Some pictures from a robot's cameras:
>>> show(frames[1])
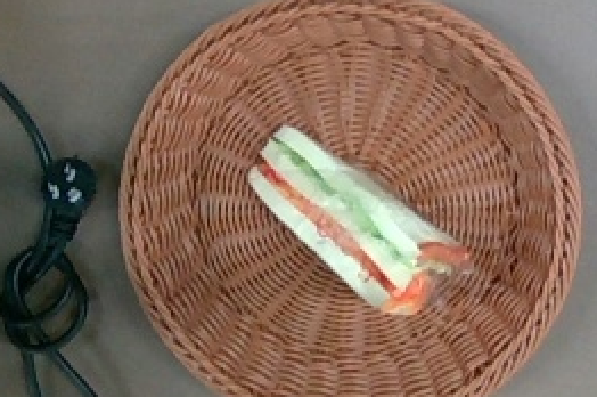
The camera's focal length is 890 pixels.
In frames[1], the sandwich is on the right.
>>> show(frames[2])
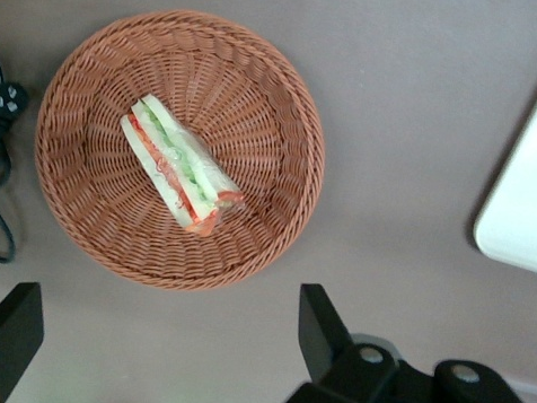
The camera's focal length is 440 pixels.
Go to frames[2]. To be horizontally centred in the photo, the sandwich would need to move right.
